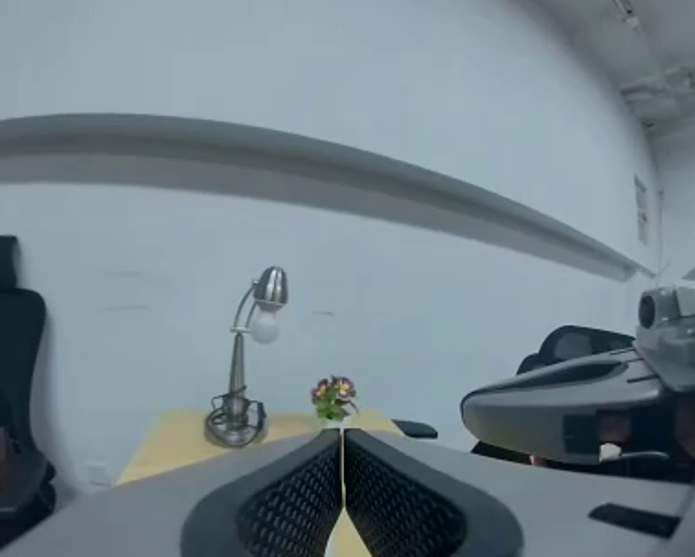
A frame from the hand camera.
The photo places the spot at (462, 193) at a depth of 41.0 inches.
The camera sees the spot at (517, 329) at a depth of 49.8 inches.
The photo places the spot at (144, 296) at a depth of 28.3 inches.
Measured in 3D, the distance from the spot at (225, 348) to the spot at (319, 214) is 20.8 inches.
